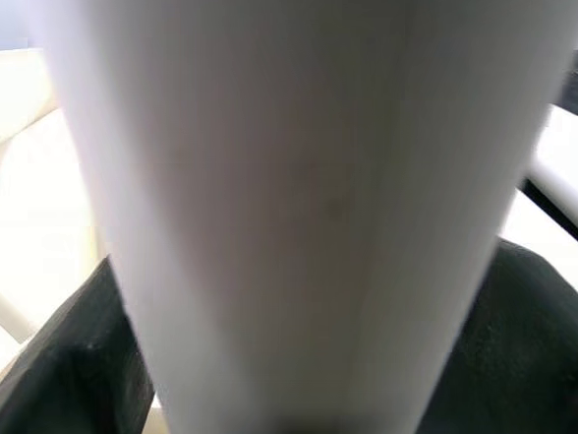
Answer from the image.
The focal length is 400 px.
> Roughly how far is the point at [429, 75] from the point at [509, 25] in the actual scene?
I'd say 0.9 centimetres.
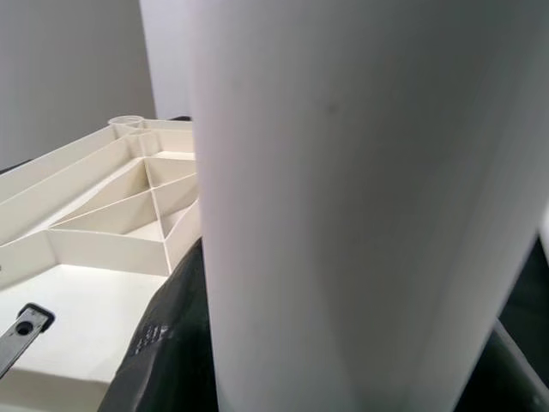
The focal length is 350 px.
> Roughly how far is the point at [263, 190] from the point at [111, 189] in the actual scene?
I'd say 28.7 centimetres.
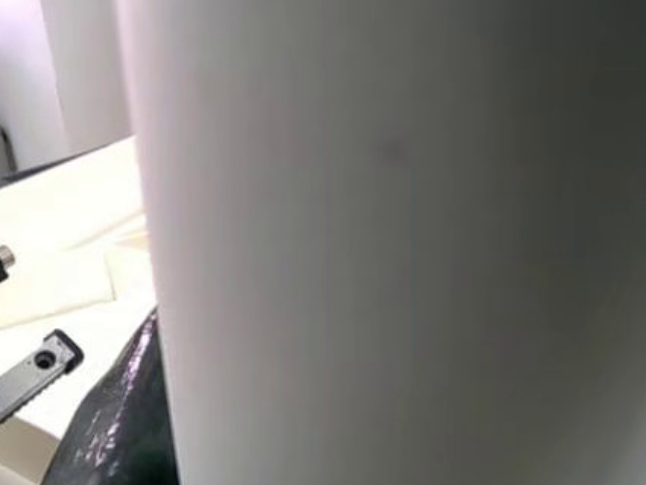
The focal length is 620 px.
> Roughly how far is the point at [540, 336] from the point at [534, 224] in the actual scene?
I'd say 1.0 centimetres.
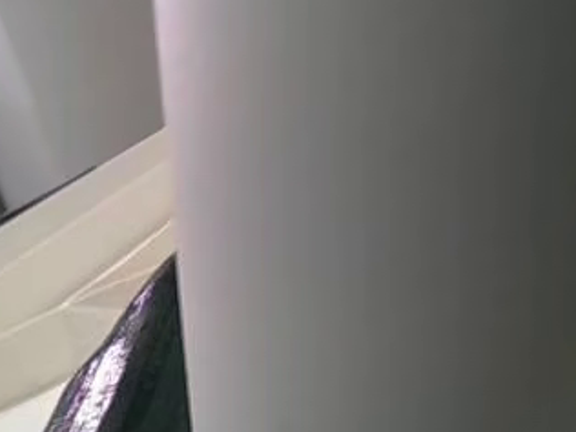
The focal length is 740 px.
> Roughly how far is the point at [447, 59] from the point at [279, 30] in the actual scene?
I'd say 1.1 centimetres.
